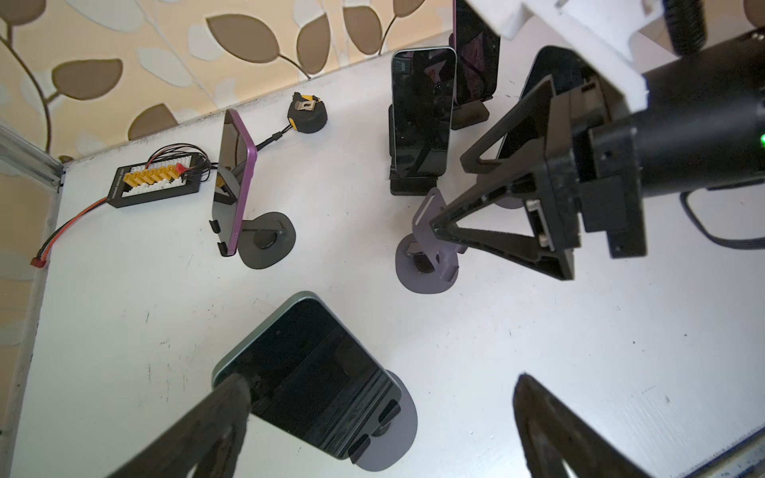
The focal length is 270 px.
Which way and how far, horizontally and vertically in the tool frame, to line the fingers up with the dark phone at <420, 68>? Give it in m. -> Shift 0.047m to the right and 0.112m up.
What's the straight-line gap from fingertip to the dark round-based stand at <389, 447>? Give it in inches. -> 9.2in away.
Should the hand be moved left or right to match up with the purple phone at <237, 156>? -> From what I can see, left.
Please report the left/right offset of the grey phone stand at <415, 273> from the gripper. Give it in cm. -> Something like 4.8cm to the right.
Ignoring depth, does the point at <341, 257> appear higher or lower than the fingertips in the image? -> In the image, the point at <341, 257> appears higher than the fingertips.
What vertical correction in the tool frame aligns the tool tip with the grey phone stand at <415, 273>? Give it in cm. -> Go 10.9cm down.
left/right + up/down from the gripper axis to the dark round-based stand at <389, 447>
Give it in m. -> You'd move 0.009m to the right and 0.214m down.
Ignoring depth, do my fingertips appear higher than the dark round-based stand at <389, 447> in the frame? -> Yes.
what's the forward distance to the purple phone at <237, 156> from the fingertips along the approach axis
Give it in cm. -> Approximately 20.8cm.
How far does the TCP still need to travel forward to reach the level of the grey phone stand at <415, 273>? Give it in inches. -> Around 9.2in to go.
